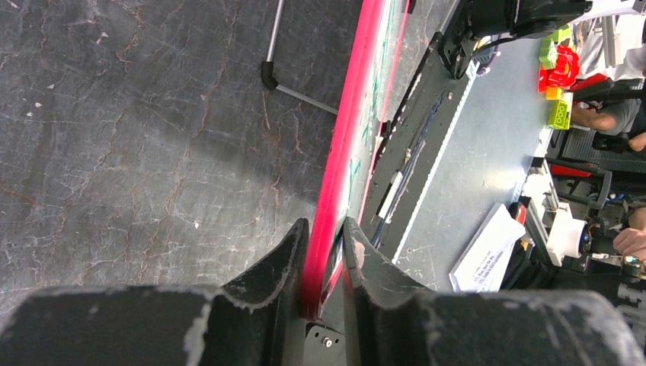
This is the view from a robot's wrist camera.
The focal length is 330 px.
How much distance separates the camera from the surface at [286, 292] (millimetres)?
Approx. 74 millimetres
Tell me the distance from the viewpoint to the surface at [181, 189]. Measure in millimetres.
Approx. 267 millimetres
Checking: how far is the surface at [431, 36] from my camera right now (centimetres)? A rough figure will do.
Approx. 47 centimetres
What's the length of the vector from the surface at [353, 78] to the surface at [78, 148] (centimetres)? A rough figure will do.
Approx. 21 centimetres
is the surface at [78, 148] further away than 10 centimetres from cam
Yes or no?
Yes
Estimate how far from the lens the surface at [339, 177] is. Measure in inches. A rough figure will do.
Approx. 4 inches
